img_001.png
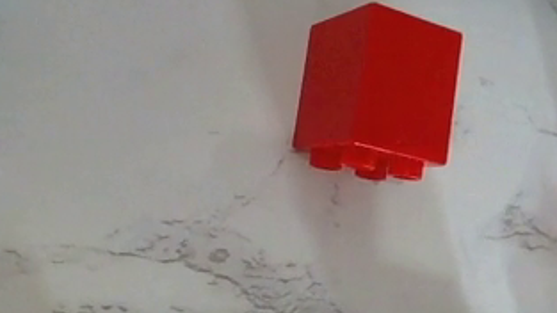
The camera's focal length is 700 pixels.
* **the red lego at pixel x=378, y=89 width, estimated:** 4.3 centimetres
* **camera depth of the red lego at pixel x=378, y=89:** 18.3 centimetres
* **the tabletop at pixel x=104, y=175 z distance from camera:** 18.3 centimetres
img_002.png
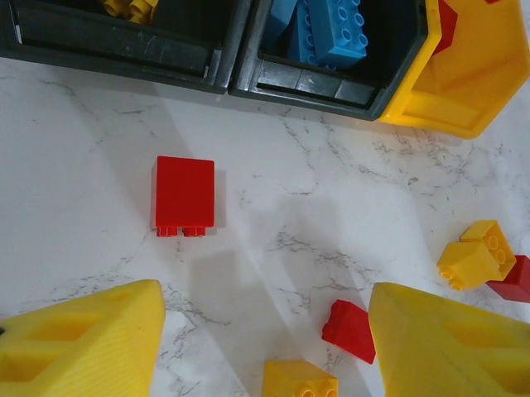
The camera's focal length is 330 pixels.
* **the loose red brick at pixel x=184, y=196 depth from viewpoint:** 17.7 centimetres
